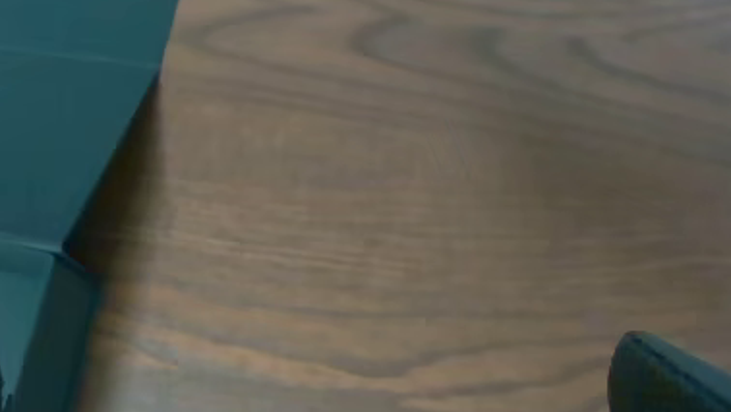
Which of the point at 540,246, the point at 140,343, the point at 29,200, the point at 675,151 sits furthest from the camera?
the point at 675,151

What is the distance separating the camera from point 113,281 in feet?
1.350

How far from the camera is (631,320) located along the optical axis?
43.8 centimetres

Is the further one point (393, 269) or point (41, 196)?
point (393, 269)

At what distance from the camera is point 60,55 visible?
0.457 m

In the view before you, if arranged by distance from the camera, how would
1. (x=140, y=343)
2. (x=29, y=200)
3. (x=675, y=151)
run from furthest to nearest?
(x=675, y=151), (x=140, y=343), (x=29, y=200)

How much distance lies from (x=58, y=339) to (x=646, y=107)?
1.439ft

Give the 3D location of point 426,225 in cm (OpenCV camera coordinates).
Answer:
(4.1, 1.3, 44.5)

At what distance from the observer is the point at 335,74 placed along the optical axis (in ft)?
1.561

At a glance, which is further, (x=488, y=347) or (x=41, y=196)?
(x=488, y=347)

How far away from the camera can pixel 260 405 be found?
398 millimetres

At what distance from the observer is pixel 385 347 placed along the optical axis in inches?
16.41

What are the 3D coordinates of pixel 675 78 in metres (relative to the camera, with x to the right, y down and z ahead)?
(0.236, -0.099, 0.501)

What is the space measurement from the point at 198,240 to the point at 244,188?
0.049 m

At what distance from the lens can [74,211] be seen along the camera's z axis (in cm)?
35.4

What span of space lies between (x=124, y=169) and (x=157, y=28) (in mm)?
121

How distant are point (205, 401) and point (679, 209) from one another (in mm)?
348

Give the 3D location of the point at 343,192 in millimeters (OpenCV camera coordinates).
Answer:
(-17, -10, 447)

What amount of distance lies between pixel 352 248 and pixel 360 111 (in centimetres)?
10.5

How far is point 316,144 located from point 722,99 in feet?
1.015

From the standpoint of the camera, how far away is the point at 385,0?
0.501m

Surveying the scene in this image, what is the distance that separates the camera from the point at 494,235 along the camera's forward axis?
0.447 m

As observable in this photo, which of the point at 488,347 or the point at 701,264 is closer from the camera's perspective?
the point at 488,347
